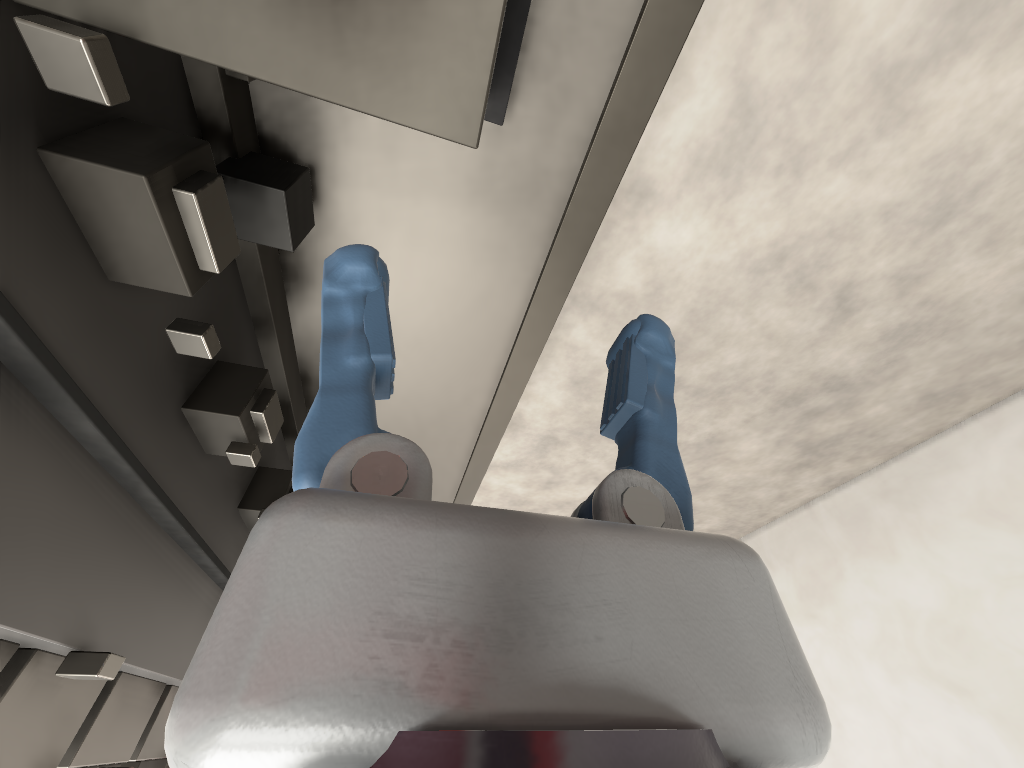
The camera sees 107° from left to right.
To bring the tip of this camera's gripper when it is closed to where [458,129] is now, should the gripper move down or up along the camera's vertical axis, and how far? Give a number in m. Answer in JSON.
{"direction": "up", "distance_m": 0.144}

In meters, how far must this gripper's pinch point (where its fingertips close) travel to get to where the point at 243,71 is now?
0.25

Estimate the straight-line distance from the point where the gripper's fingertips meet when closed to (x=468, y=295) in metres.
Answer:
0.47

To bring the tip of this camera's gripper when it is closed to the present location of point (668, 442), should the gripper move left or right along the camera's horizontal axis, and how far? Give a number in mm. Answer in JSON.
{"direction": "right", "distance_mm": 39}

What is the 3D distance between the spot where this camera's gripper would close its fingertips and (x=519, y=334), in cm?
50.1

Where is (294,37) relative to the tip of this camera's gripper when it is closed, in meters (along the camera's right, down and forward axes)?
(-0.124, -0.175, 0.096)

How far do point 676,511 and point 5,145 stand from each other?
40.2cm

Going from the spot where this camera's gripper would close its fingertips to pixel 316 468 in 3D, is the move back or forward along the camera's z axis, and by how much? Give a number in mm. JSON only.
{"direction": "back", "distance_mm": 57}

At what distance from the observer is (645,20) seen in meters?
0.35

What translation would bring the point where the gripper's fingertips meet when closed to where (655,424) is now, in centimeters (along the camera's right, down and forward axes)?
(3.7, 3.4, -2.7)

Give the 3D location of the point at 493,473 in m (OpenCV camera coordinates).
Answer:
(-0.124, 0.602, 2.540)

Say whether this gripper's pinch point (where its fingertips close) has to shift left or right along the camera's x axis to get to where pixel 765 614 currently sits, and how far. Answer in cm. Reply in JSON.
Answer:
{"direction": "right", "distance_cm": 3.5}

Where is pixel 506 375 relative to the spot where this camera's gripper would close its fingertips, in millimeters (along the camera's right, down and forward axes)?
(-9, 8, 567)

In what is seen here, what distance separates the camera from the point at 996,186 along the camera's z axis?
1214 millimetres

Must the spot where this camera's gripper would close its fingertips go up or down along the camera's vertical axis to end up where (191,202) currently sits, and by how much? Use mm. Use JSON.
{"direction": "up", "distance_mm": 112}

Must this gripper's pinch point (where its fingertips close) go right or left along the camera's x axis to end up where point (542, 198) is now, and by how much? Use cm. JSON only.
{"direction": "right", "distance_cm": 3.9}

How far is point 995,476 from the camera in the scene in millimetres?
1956

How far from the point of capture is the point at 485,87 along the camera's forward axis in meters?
0.23

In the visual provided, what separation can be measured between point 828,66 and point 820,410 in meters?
1.66

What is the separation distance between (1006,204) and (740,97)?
1051 millimetres
